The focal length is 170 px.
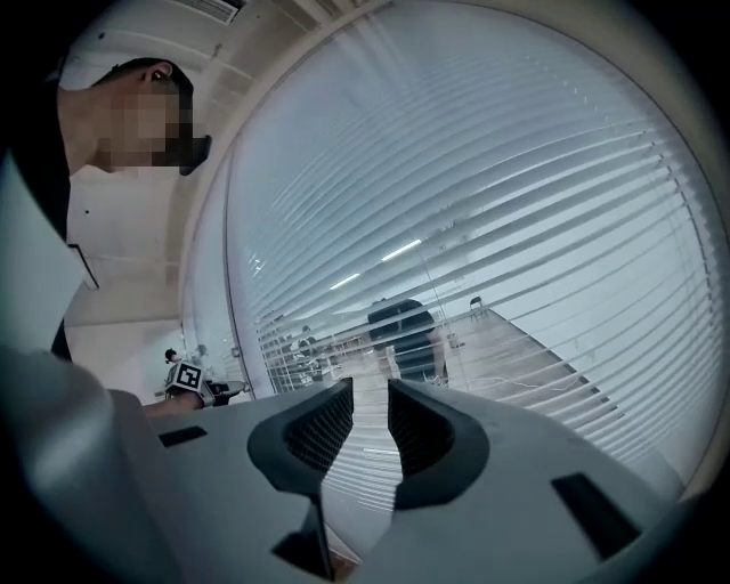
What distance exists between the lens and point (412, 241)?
0.187 metres

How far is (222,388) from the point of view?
1.000 feet

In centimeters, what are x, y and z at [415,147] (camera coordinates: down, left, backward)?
(-17.9, -6.2, -17.3)

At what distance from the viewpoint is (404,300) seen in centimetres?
19.5

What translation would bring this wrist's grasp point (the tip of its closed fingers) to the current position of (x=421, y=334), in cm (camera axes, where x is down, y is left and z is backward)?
(-0.4, -7.0, -8.1)

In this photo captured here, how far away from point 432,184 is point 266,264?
0.346m

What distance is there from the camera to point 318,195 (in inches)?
10.21

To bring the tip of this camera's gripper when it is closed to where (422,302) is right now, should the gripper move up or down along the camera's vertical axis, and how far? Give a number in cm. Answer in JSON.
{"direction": "up", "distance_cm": 4.1}

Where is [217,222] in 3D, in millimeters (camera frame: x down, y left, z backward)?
(-272, 589, -529)

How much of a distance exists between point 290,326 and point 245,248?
0.271m

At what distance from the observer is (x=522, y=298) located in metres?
0.132

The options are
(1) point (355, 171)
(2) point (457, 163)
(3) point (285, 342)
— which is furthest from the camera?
(3) point (285, 342)

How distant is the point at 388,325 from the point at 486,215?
0.163m

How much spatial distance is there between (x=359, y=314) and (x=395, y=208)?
142 millimetres

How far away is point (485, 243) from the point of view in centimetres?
14.7

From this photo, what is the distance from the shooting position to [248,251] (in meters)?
0.390

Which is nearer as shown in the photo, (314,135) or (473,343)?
(473,343)

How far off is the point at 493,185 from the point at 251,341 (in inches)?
21.45

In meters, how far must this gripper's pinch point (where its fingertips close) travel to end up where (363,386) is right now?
0.145

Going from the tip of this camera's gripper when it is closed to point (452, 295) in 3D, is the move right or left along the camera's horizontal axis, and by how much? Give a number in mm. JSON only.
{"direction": "right", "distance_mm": 96}

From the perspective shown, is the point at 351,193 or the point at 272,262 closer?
the point at 351,193

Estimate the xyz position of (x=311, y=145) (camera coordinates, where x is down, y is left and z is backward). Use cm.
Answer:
(-28.7, 10.6, -26.9)

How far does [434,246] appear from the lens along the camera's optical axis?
0.574ft

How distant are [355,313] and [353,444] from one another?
0.783ft

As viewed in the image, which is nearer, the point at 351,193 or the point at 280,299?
the point at 351,193

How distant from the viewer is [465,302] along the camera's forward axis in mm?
162

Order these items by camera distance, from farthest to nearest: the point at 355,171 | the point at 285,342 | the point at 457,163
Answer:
the point at 285,342, the point at 355,171, the point at 457,163
